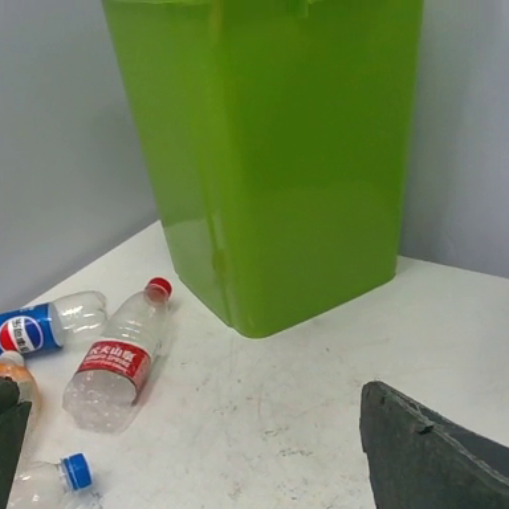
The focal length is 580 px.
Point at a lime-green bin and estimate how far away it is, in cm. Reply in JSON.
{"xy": [271, 80], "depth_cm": 50.3}
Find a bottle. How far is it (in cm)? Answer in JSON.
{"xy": [106, 383], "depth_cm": 58.3}
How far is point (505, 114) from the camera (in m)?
0.658
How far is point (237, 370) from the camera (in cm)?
63.1
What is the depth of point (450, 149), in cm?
72.0
